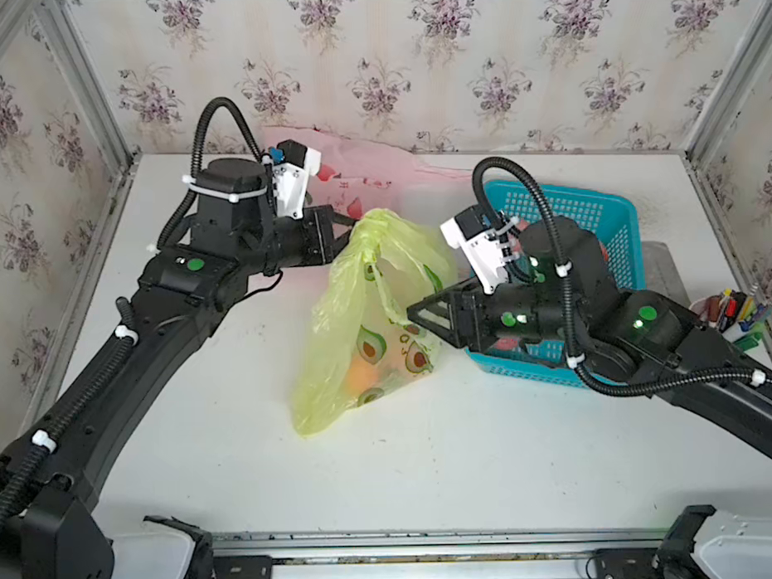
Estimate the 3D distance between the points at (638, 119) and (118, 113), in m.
1.021
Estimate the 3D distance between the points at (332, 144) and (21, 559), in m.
0.870
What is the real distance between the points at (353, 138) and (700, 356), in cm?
84.4
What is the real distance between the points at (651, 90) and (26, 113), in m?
1.089
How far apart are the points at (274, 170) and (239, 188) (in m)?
0.110
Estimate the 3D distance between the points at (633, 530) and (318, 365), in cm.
47.1
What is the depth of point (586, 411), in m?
0.886
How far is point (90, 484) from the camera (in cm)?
43.4
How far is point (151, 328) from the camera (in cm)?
50.5
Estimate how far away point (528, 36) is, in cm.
107.6
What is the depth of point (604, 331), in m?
0.530
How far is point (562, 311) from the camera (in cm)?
53.5
